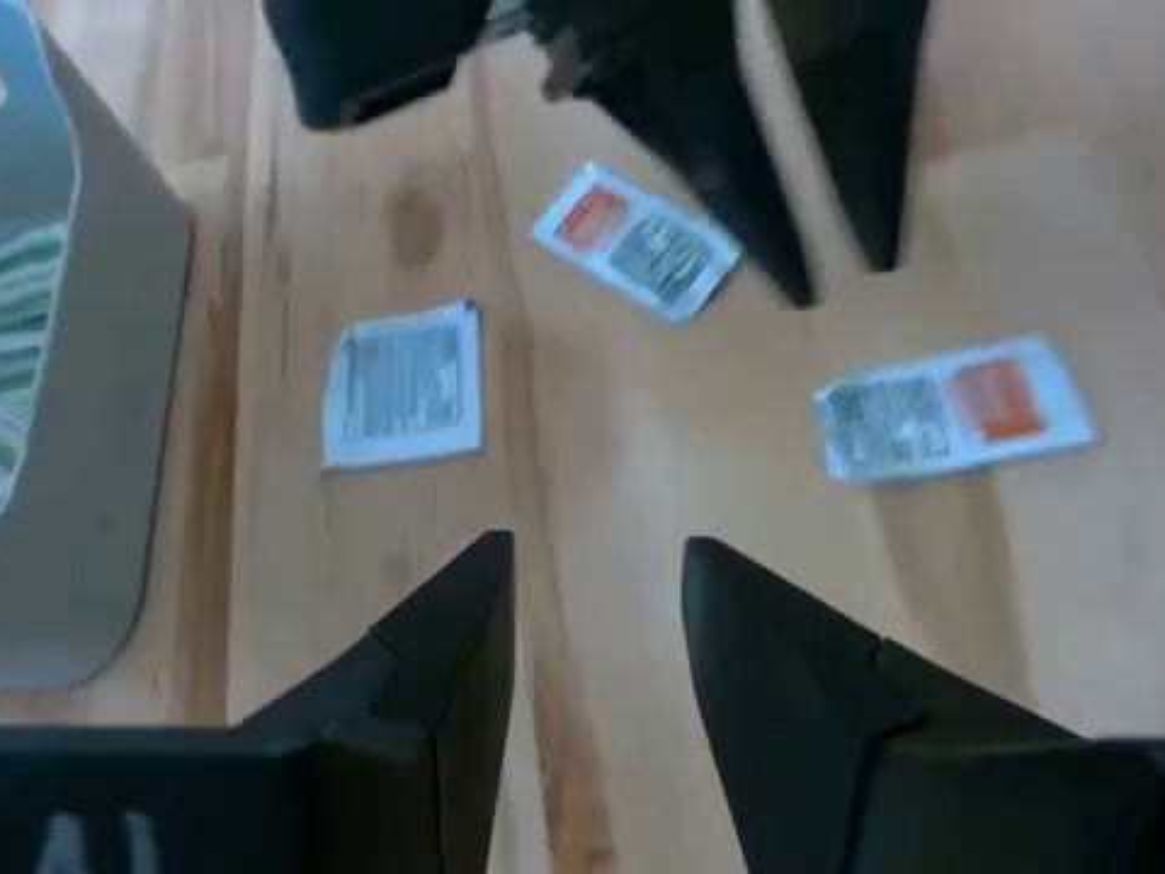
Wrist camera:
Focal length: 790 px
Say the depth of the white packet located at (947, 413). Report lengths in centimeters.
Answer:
20.3 centimeters
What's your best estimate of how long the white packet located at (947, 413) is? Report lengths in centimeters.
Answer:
6.3 centimeters
